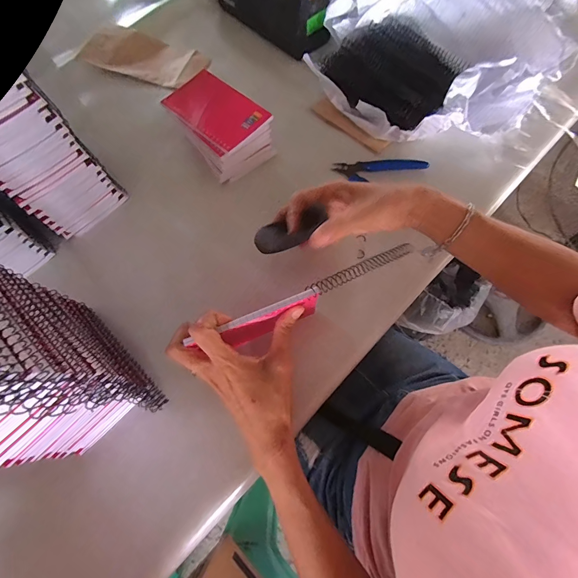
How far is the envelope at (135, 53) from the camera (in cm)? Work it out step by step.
Endpoints: (88, 41), (198, 73)
Actual span ~ 18.6 cm
Apparent span = sqrt((198 - 88)**2 + (73 - 41)**2) = 115 px
Focal length ~ 340 px
Distance from the camera = focal length * actual span / apparent span = 340 * 18.6 / 115 = 55.0 cm
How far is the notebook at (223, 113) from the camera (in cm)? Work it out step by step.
Endpoints: (187, 82), (249, 138)
Actual span ~ 10.8 cm
Apparent span = sqrt((249 - 187)**2 + (138 - 82)**2) = 84 px
Distance from the camera = focal length * actual span / apparent span = 340 * 10.8 / 84 = 43.7 cm
